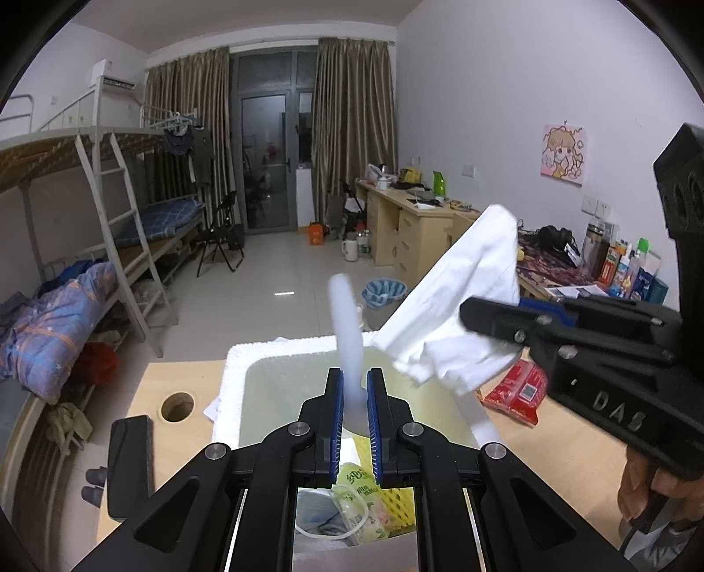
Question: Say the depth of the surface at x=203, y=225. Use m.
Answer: Approximately 2.95 metres.

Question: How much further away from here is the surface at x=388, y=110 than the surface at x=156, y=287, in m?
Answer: The surface at x=388, y=110 sits 1.13 metres further back.

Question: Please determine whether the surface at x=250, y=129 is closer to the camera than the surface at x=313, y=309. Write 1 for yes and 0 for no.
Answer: 0

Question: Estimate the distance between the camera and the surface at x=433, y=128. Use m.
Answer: Its depth is about 2.12 metres.

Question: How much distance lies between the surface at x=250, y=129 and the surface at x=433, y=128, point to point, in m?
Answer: It comes to 2.27 metres.

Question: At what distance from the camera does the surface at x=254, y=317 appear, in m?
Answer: Maybe 1.83 metres.

